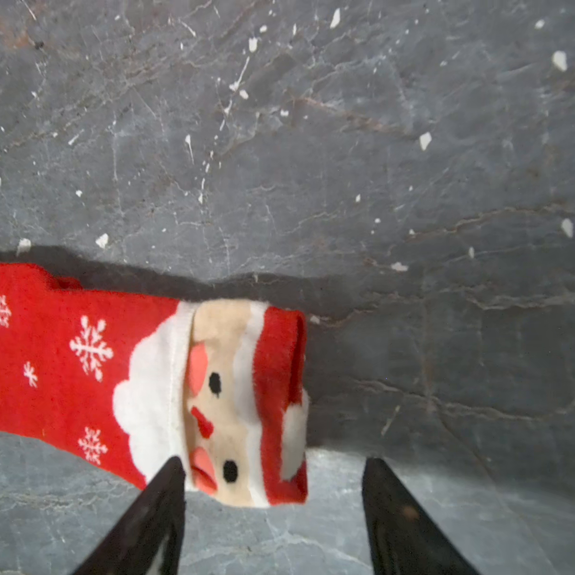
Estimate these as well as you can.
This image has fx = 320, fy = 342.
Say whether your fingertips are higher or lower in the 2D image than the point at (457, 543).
higher
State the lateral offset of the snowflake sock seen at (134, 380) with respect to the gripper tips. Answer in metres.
left: 0.06
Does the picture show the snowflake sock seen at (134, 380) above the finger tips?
yes
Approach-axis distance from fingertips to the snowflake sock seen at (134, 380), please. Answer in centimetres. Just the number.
4
